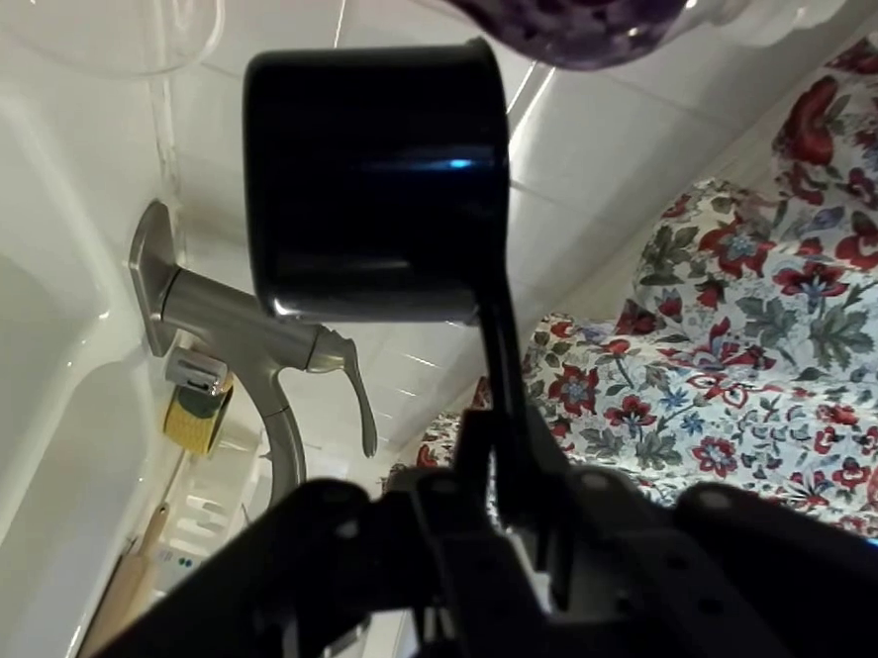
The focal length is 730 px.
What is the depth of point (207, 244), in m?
0.695
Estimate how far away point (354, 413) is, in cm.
102.4
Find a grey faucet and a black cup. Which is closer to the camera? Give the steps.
Grey faucet: pixel (189, 303), depth ≈ 66.7 cm
Black cup: pixel (374, 122), depth ≈ 15.0 cm
Compare the depths: 15.0 < 66.7
Closer: black cup
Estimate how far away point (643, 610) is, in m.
0.098
